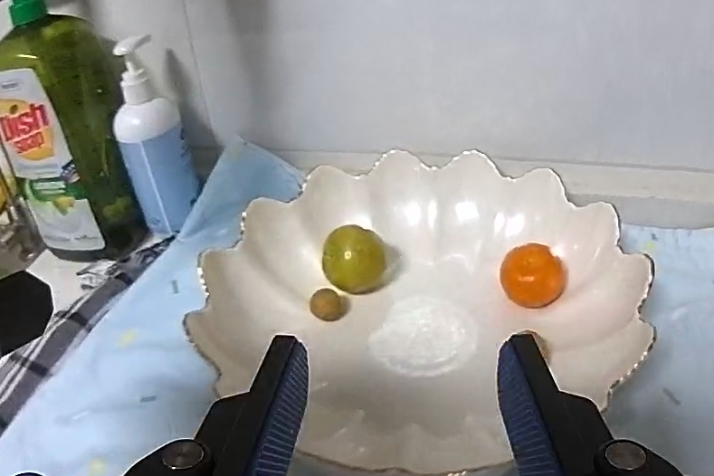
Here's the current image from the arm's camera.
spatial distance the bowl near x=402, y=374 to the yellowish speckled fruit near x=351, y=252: 9.1 centimeters
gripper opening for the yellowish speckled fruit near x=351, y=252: 4.5 centimeters
